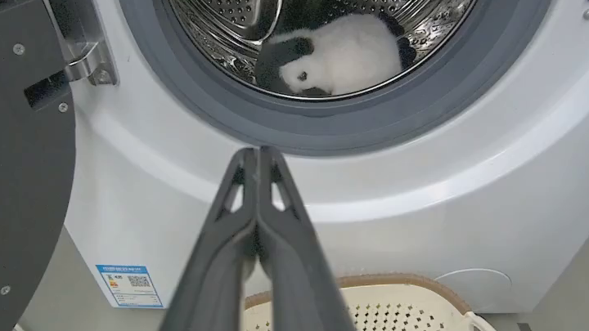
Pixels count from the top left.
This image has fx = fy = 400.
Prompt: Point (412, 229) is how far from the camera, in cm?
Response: about 45.8 cm

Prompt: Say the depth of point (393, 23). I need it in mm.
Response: about 555 mm

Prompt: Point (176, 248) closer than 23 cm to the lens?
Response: no

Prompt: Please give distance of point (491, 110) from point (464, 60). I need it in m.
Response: about 0.054 m

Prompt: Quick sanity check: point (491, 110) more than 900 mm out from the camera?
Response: no

